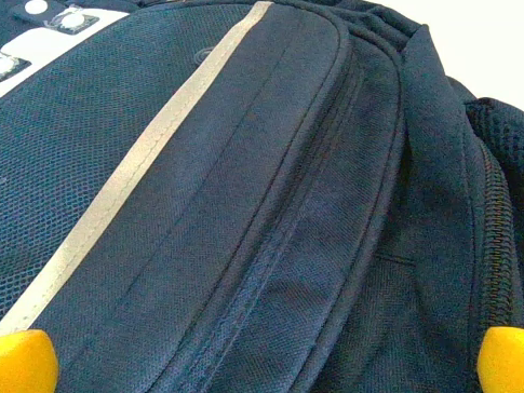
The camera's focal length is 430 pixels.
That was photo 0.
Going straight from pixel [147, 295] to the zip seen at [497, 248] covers 10.1 cm.
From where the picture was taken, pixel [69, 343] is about 11.9 cm away.
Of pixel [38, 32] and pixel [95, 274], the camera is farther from pixel [38, 32].
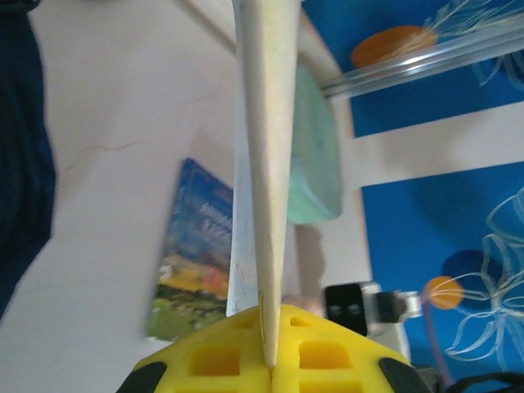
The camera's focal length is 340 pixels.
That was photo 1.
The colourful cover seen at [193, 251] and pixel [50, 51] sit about 23.8 cm from each other.
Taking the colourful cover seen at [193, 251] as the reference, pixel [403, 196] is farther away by 29.9 cm.
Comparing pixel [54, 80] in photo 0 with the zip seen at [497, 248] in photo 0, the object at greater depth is pixel [54, 80] in photo 0.
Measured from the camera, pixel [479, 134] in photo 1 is 64.5 cm away.
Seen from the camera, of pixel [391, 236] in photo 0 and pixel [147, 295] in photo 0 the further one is pixel [391, 236] in photo 0.
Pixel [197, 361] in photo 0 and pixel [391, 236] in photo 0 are 7.7 cm apart.
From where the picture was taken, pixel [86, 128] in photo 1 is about 30.9 cm away.
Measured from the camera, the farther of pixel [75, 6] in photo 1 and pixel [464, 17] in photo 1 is pixel [464, 17] in photo 1.
